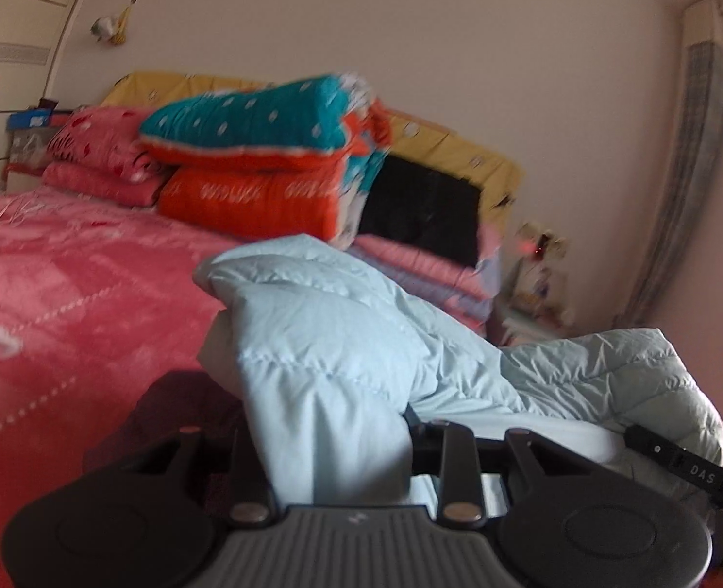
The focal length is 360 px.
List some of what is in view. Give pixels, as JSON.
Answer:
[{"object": "pale blue jacket", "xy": [339, 350]}]

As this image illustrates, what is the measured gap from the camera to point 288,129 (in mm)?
723

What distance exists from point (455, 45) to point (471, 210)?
30.68 inches

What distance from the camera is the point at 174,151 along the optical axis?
0.836 meters

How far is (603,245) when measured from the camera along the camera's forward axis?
4.435ft

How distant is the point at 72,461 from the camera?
19.5 cm

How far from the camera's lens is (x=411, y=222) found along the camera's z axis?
38.40 inches

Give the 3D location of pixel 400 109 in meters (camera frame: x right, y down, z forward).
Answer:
(0.154, -0.739, 1.303)

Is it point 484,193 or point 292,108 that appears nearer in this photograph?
point 292,108

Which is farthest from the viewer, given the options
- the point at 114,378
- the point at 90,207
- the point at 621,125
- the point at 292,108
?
the point at 621,125

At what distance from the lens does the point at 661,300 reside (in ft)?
3.636

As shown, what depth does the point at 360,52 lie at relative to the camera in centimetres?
124.7

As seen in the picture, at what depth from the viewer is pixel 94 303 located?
1.350 ft

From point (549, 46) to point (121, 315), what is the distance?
5.718 feet

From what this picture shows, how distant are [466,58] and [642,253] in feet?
3.588

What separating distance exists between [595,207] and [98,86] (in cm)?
255.7

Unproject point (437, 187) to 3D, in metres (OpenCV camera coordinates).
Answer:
(0.229, -0.322, 1.044)
